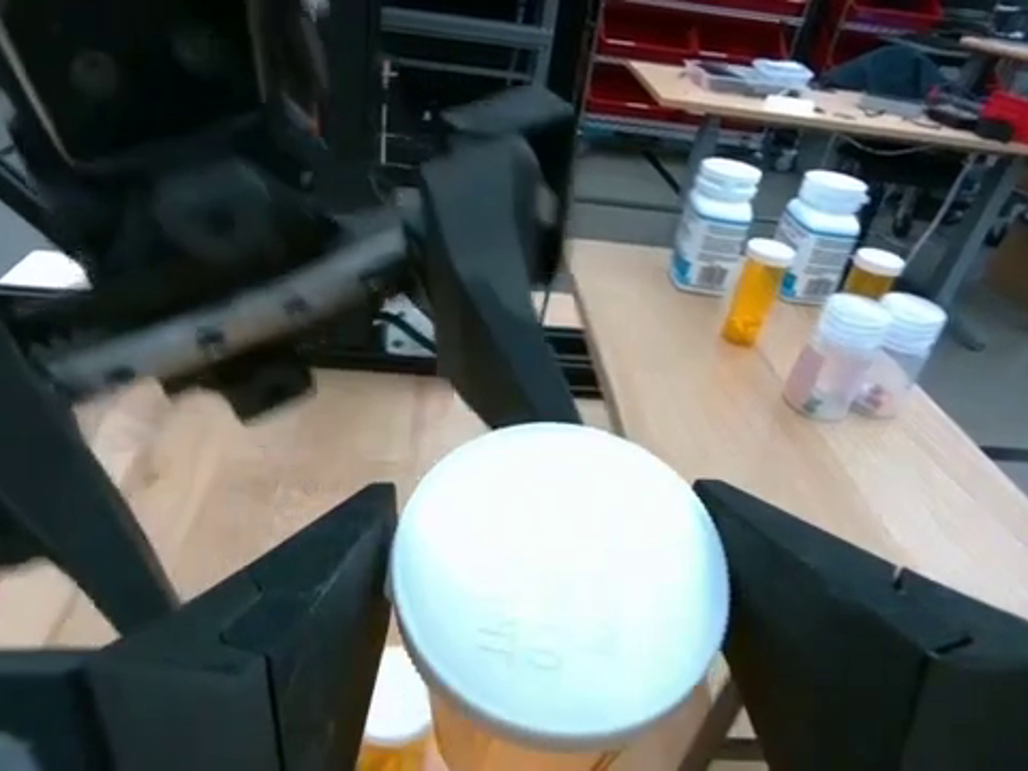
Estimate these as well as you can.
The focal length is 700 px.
Suppose the bottle located at <767, 253> gets nudged to the right in the picture; would it end up more centred?
no
Suppose an object were set at the exact midpoint of the white cap located at <560, 568> and the bottle located at <767, 253>. Would it show up left of the white cap located at <560, 568> in the image?
no
